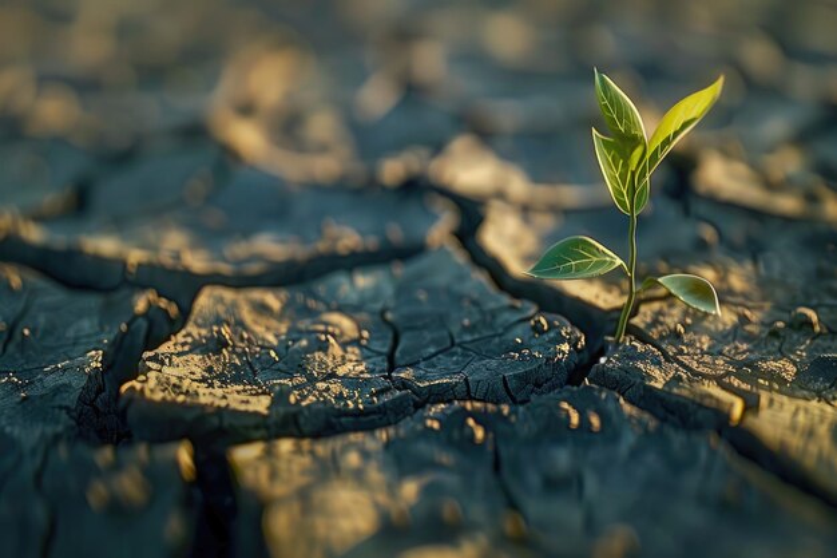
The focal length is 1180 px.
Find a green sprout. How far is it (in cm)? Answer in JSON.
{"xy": [631, 197], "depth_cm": 34.4}
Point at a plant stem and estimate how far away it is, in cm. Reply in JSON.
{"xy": [630, 280], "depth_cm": 35.6}
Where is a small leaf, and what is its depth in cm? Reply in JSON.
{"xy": [678, 125], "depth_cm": 32.4}
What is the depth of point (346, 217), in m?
0.469
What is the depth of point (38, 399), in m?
0.344
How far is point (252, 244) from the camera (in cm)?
44.8
